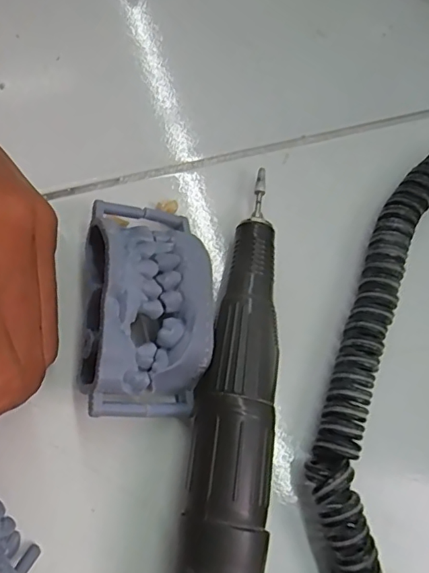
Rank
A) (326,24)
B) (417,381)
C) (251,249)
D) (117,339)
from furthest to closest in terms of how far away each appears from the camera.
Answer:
(326,24) > (417,381) > (251,249) > (117,339)

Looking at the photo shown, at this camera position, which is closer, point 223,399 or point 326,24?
point 223,399

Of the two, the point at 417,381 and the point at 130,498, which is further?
the point at 417,381

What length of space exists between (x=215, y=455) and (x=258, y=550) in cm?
3.1

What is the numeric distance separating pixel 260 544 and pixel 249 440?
0.103 ft

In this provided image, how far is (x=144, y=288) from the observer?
0.187m

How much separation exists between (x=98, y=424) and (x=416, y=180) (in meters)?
0.166

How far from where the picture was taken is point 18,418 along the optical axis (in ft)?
0.628

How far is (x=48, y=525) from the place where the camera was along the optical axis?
0.184 m

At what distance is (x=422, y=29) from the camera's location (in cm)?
28.5

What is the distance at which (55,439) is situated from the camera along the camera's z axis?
19.2 centimetres

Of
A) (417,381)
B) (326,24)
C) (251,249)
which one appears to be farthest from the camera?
(326,24)

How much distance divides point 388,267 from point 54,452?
0.487ft

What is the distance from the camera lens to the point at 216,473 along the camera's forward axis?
0.172 m

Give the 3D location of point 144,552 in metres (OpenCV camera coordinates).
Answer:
(-0.025, 0.092, 0.185)

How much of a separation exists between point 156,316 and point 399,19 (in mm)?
236

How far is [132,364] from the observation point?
0.599 feet

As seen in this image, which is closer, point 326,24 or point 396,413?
point 396,413

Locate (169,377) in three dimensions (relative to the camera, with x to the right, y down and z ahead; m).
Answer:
(-0.017, 0.033, 0.187)

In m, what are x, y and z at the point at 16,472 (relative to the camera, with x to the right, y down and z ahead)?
(-0.073, 0.068, 0.187)

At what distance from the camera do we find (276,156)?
23.7 cm

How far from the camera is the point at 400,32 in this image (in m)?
0.300
